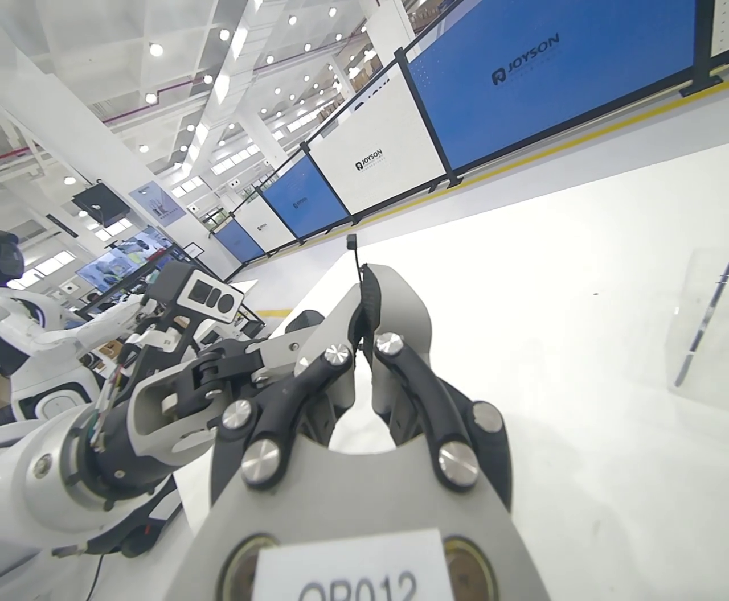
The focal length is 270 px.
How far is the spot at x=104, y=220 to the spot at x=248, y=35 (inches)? 164.0in
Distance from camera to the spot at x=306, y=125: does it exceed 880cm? no
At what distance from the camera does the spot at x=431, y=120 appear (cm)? 207.7cm
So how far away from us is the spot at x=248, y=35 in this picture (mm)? 4433mm
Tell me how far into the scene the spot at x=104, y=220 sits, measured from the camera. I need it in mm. 4550mm
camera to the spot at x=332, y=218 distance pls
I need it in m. 3.302m
